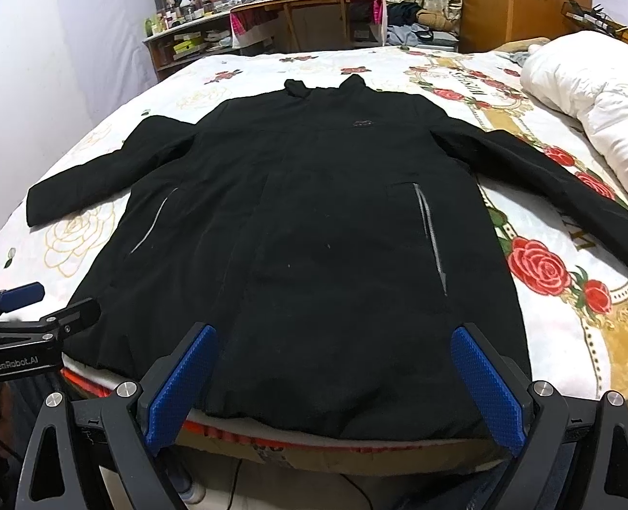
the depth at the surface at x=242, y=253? Somewhere near 295 millimeters.
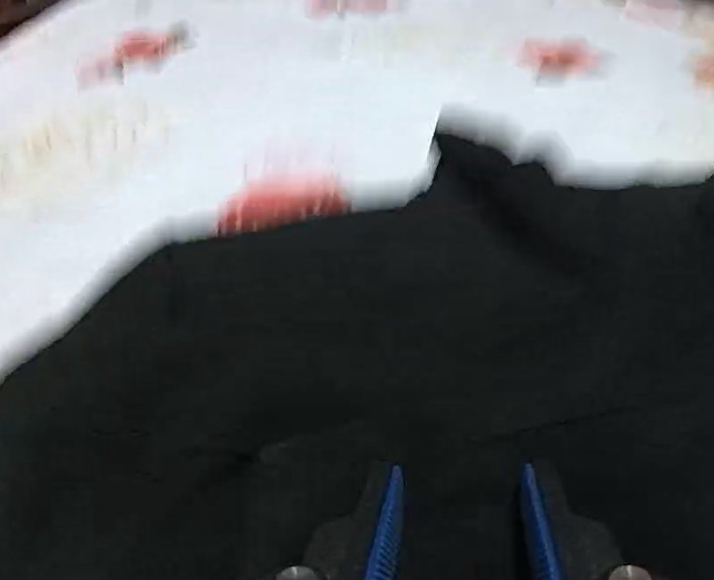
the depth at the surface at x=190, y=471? Somewhere near 152 millimeters.
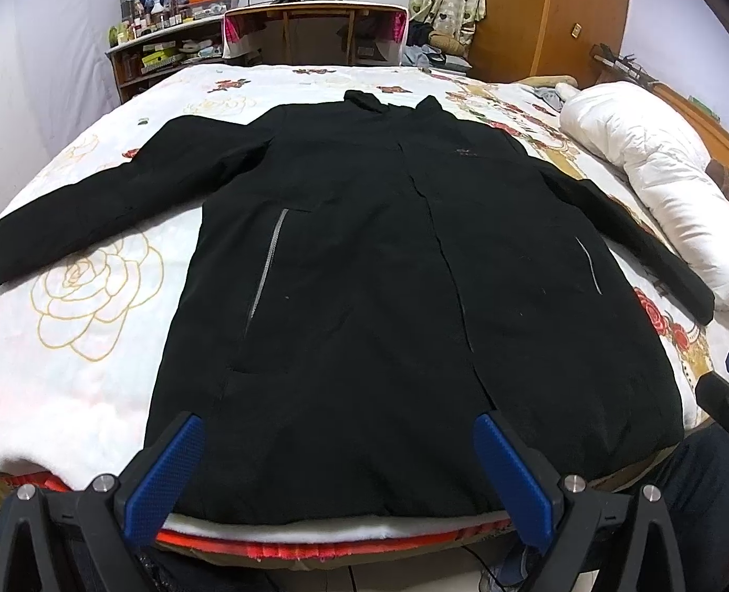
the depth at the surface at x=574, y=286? Somewhere near 281 millimeters.
